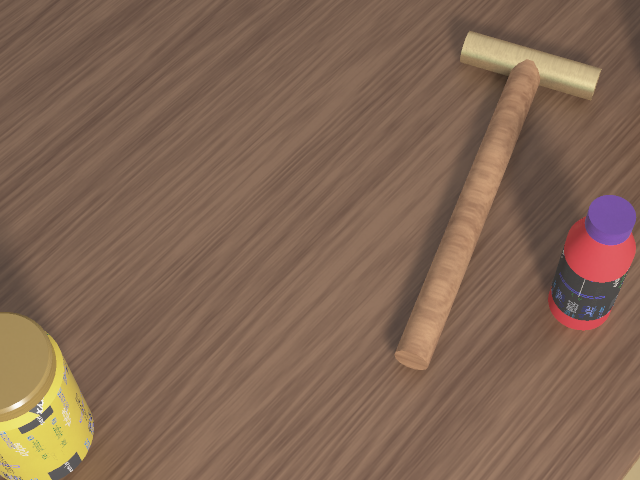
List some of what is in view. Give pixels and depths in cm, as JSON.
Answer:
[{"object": "bottle", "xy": [594, 264], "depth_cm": 73.4}]

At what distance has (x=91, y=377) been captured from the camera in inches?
31.32

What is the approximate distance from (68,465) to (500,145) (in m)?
0.393

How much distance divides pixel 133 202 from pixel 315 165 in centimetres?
14.4

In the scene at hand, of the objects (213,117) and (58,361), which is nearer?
(58,361)

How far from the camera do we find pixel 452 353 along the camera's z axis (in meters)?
0.800

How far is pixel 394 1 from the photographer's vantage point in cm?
97.4

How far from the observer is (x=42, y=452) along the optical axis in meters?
0.709

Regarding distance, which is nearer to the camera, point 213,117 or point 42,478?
point 42,478

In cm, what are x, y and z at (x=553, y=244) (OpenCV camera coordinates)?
(17.4, 0.3, 84.4)

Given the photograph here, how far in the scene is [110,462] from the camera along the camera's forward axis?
0.763 meters

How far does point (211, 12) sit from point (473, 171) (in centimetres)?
28.0

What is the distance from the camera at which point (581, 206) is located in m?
0.861

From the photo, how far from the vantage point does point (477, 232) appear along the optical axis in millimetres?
829

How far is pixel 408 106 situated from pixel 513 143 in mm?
95

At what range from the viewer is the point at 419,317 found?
2.583 feet

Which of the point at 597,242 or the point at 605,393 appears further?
the point at 605,393

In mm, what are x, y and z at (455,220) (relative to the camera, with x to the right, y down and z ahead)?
(99, -14, 829)
